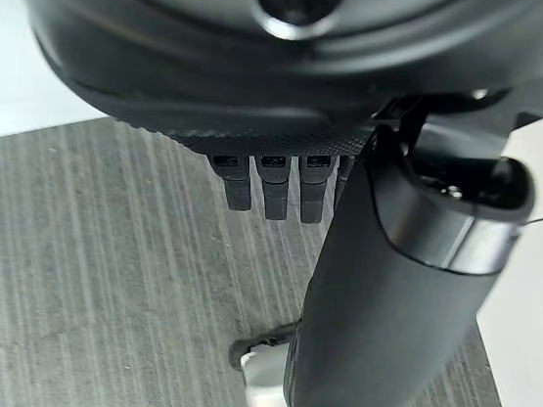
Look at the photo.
For this photo, is the surface at column 70, row 201 or the surface at column 491, row 295 closer to the camera?
(A) the surface at column 491, row 295 (B) the surface at column 70, row 201
A
If I'm looking through this camera, how far away is the surface at column 506, row 35?
(A) 4.1 centimeters (B) 7.7 centimeters
A
Please estimate how far the surface at column 506, row 35 lies from the surface at column 491, row 295.
(A) 31.6 centimeters (B) 62.3 centimeters (C) 16.0 centimeters (D) 8.1 centimeters
B
Depth-wise, which is further back, the surface at column 272, row 328 or the surface at column 371, row 329?
(A) the surface at column 371, row 329 (B) the surface at column 272, row 328
B
Could you estimate how far the surface at column 229, row 365 is from the camera?
(A) 54.1 centimeters (B) 25.4 centimeters (C) 11.9 centimeters
A
For this image, determine the depth of the surface at column 486, row 377.
(A) 52.8 centimeters (B) 29.3 centimeters
A
